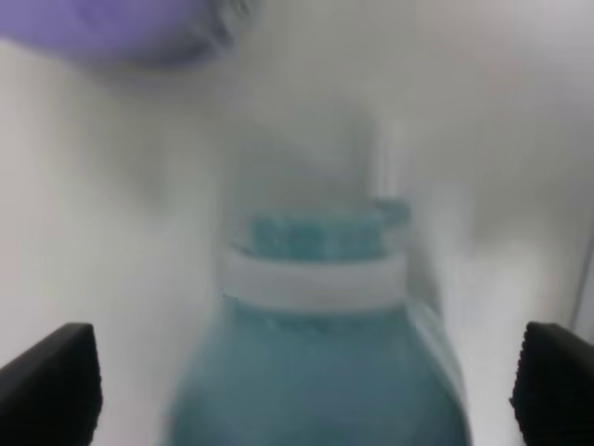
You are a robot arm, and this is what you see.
Between the spot at column 567, row 150 and the spot at column 57, row 198, what's closest to the camera? Answer: the spot at column 567, row 150
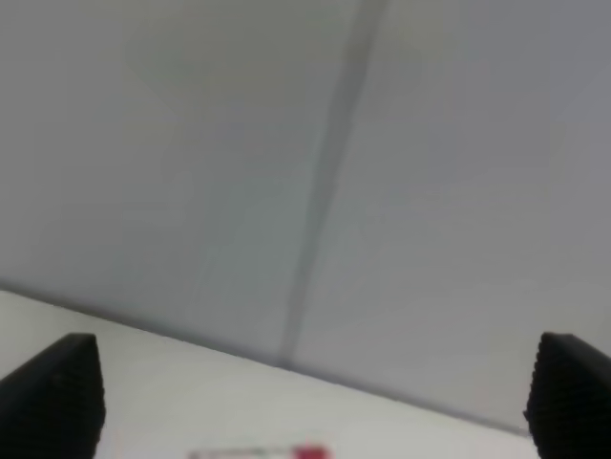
Between the spot at column 382, row 441 and the spot at column 346, row 73, what's closest to the camera? Answer: the spot at column 346, row 73
